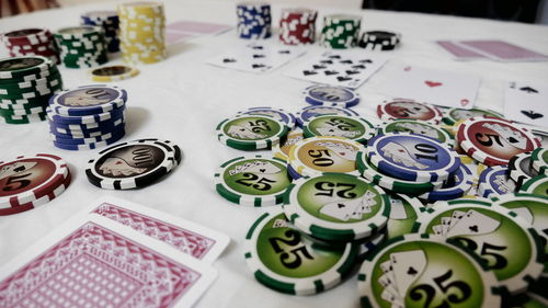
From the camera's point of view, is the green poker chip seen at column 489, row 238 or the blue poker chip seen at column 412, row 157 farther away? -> blue poker chip
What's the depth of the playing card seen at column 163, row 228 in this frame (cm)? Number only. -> 16.3
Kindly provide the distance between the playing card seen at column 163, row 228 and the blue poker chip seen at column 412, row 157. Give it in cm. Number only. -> 10.4
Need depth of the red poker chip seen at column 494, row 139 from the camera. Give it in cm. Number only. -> 20.6
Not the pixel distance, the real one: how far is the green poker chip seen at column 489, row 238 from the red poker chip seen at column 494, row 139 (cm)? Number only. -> 7.2
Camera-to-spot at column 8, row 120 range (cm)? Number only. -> 23.2
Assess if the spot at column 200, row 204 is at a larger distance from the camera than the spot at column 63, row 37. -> No.
